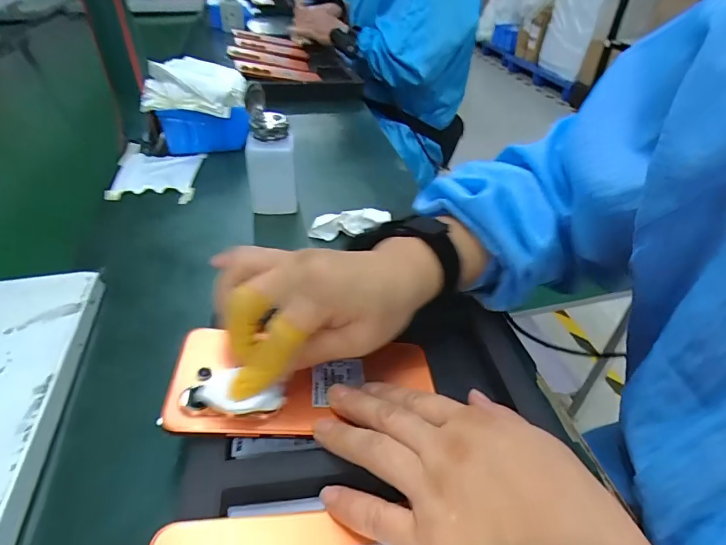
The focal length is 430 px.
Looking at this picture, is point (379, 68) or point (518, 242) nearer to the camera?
point (518, 242)

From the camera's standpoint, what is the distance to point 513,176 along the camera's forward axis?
32.7cm

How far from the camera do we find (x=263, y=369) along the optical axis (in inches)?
9.64

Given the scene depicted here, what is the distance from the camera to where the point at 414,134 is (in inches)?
44.21

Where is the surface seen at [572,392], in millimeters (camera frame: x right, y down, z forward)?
(540, 308, 1101)

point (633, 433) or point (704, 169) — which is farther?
point (633, 433)

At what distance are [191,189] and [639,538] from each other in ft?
1.713

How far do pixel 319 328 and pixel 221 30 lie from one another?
1.280m

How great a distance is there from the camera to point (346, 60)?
0.932 m

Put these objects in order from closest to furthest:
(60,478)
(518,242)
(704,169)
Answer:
(704,169)
(60,478)
(518,242)

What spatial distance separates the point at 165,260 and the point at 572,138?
1.222 feet

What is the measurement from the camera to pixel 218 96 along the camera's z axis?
55.3 cm

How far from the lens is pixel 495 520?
177 millimetres

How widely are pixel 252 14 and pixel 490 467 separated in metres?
1.449

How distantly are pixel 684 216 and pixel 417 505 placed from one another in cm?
19.6

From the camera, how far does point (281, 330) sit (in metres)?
0.244

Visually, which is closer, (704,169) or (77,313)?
(704,169)

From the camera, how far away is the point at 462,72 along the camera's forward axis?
45.61 inches

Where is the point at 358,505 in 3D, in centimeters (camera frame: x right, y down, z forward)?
(-0.2, 11.3, 20.8)

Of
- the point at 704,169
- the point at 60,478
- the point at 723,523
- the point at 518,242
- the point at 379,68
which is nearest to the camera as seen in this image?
the point at 723,523

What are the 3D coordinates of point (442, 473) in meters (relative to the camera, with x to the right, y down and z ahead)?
(0.037, 0.092, 0.196)

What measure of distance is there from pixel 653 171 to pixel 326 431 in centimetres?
23.0

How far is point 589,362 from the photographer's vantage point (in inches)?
42.22
